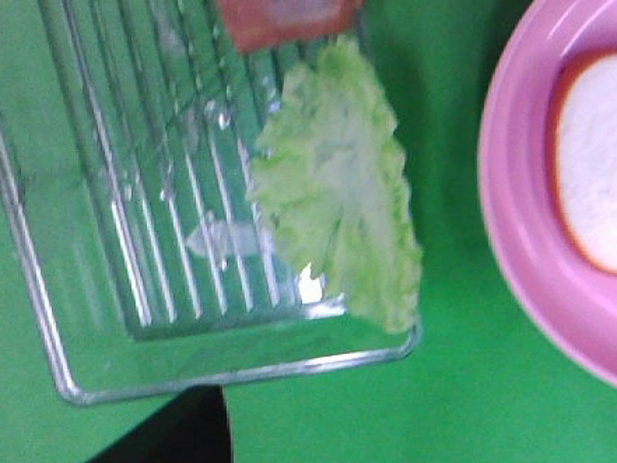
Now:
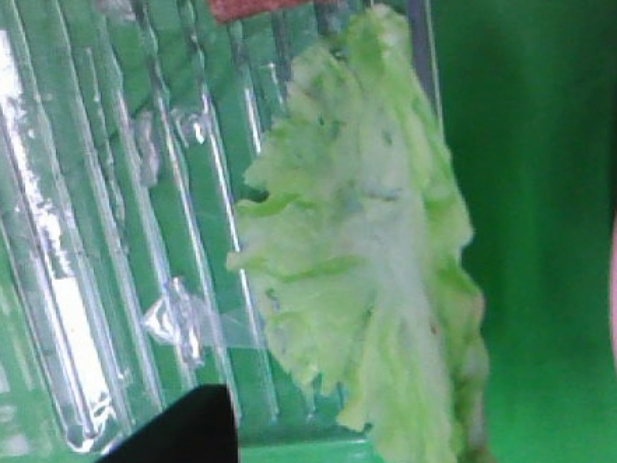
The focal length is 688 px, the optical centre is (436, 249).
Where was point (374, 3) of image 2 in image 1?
[332, 40]
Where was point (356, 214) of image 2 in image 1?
[328, 161]
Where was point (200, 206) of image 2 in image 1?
[226, 166]
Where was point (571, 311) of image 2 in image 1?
[464, 222]
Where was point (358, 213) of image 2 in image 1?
[329, 160]
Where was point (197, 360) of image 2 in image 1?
[223, 266]
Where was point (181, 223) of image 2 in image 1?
[213, 177]
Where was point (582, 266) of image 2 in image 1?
[468, 192]
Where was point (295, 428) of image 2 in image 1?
[290, 310]
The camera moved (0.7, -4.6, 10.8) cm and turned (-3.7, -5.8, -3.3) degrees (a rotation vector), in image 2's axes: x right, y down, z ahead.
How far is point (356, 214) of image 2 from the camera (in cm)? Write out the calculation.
Same point in image 1: (328, 161)
Lens distortion: small
Without the rotation = (328, 161) rotated by (3.7, 5.8, 3.3) degrees = (404, 112)
Disparity in y = 112 − 214 = -102 px
Pixels from centre = 112 − 249 = -137 px
Depth = (focal length × move down − pixels from centre × move ahead) / disparity = (688 × (-4.6) − (-137) × 10.8) / (-102) = (-3164.8 − (-1479.6)) / (-102) = -1685.2 / (-102) = 16.5 cm
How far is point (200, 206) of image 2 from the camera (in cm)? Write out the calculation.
Same point in image 1: (226, 166)
Lens distortion: small
Without the rotation = (226, 166) rotated by (3.7, 5.8, 3.3) degrees = (305, 113)
Disparity in x = 305 − 200 = 105 px
Pixels from centre = 305 − 436 = -131 px
Depth = (focal length × move right − pixels from centre × move ahead) / disparity = (688 × 0.7 − (-131) × 10.8) / 105 = (481.6 − (-1414.8)) / 105 = 1896.4 / 105 = 18.1 cm
